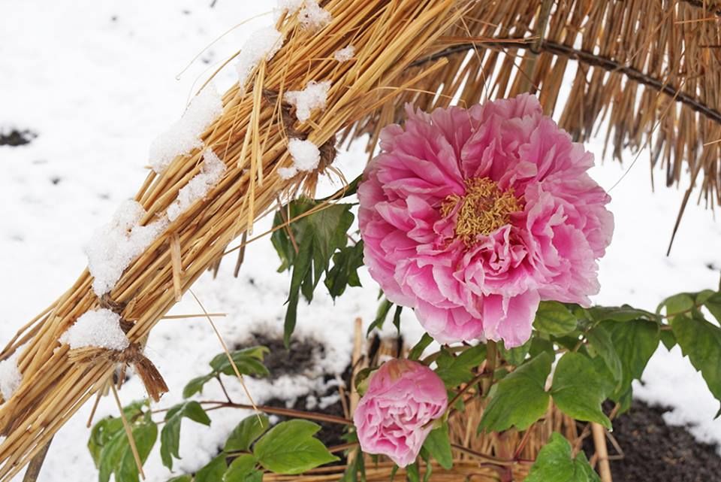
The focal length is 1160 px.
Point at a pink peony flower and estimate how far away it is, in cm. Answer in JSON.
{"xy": [482, 218], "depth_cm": 70.0}
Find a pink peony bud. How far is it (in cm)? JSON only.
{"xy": [399, 410], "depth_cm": 76.2}
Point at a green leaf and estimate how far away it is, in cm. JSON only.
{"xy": [309, 247], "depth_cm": 82.2}
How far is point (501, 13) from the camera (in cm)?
100.5
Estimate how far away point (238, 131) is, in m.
0.660
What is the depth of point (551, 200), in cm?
68.0
